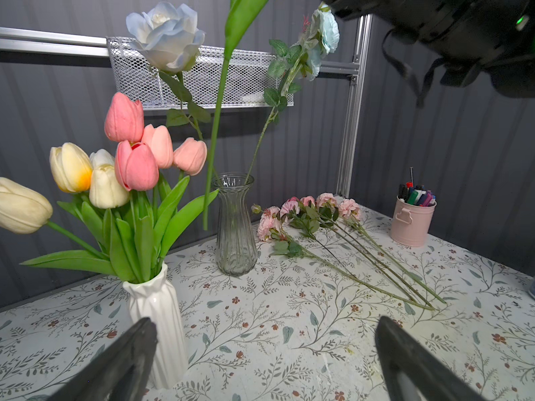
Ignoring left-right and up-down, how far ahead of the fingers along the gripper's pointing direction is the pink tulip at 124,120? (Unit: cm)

16.7 cm

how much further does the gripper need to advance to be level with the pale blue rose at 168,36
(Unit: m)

0.203 m

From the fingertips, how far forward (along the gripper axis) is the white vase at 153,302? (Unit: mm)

130 mm

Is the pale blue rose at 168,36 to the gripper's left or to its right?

left

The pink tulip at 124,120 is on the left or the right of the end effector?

left

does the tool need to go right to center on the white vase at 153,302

no

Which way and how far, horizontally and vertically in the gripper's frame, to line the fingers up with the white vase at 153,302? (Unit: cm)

13.5 cm to the left, 14.1 cm down

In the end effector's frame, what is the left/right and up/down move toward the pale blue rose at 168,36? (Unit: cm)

9.3 cm to the left, 12.3 cm up

